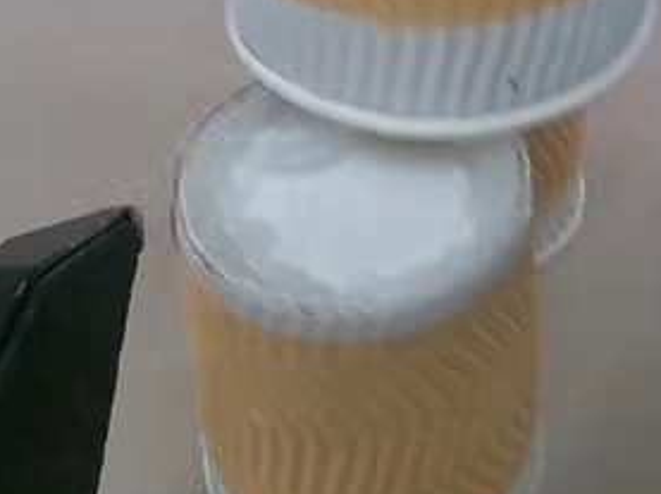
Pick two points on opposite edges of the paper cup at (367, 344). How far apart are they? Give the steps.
True span: about 5.4 cm
Endpoints: (191, 353), (539, 336)
Apparent span = sqrt((539 - 191)^2 + (353 - 336)^2) = 348 px
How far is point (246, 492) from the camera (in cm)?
16.1
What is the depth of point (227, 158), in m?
0.138
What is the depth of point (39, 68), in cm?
27.9
